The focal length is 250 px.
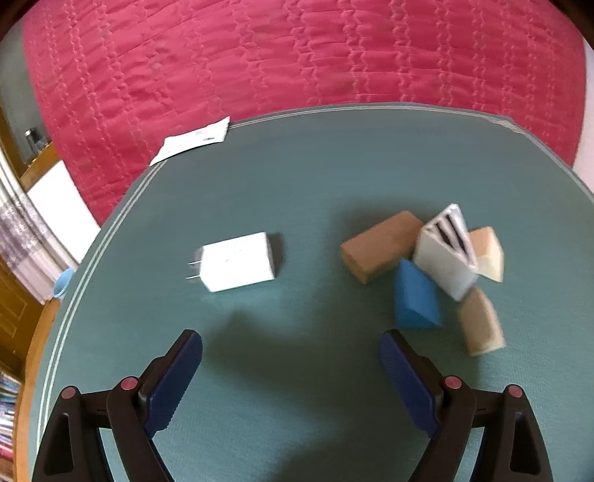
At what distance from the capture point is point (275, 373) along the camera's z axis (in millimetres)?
115

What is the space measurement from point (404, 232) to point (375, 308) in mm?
54

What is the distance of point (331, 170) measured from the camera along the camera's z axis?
24.3 cm

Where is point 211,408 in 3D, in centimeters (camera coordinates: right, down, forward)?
(-4.6, 8.9, 10.3)

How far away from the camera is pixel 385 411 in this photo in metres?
0.091

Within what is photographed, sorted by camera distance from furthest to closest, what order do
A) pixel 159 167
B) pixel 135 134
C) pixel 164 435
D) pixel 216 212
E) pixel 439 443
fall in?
1. pixel 135 134
2. pixel 159 167
3. pixel 216 212
4. pixel 164 435
5. pixel 439 443

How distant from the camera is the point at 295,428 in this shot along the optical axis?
0.303ft

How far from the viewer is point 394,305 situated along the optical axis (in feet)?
0.421

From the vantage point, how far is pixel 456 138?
10.84 inches

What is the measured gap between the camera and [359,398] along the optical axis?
0.098 metres

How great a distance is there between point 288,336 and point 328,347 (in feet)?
0.076

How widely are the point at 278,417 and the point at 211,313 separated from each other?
3.10 inches

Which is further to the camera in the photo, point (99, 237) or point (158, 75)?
point (158, 75)

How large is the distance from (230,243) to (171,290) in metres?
0.064

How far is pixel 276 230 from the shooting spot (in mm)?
191

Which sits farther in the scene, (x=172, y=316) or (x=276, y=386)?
(x=172, y=316)

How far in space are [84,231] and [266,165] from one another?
814 millimetres

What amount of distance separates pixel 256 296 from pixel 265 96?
1.421ft

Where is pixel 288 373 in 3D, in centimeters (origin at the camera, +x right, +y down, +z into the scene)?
(-0.4, 6.8, 11.3)

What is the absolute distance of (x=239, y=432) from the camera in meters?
0.093

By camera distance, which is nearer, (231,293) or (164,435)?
(164,435)

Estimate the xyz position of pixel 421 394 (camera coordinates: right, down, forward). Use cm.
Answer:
(4.4, 5.2, 6.5)

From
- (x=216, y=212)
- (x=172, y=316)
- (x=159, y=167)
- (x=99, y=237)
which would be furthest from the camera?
(x=159, y=167)
